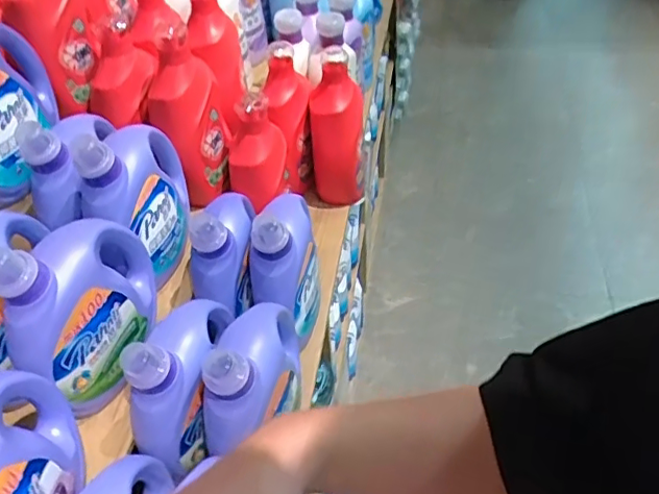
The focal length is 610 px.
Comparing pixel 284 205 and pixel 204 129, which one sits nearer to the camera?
pixel 284 205

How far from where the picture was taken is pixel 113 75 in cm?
117.3

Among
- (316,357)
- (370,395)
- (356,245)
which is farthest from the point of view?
(370,395)

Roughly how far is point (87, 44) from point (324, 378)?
793 millimetres

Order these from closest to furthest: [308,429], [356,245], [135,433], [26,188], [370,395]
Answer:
[308,429], [135,433], [26,188], [356,245], [370,395]

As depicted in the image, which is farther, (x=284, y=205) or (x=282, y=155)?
(x=282, y=155)

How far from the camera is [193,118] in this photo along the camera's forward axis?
3.776ft

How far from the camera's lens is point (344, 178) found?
1.439 metres

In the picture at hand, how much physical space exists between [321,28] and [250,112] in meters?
0.424

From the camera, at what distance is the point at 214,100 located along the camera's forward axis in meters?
1.192

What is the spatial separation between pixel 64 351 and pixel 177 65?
55.5 centimetres

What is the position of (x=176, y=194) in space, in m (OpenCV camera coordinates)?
(-0.271, -0.093, 1.086)

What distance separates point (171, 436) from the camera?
83.0 cm

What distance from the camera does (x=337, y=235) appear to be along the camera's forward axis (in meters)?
1.440

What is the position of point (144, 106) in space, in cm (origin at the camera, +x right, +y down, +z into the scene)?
(-34.6, -26.2, 114.6)

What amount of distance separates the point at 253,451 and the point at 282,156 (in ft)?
2.869

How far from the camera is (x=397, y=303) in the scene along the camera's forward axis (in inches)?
93.32

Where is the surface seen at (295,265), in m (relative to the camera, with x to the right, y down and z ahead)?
(-0.054, 0.029, 0.979)

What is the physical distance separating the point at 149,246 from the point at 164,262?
0.052 metres

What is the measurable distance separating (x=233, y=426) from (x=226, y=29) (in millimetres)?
844

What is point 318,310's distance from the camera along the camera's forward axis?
115.9 centimetres

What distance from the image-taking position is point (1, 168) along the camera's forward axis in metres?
0.965

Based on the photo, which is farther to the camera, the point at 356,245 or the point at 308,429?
the point at 356,245
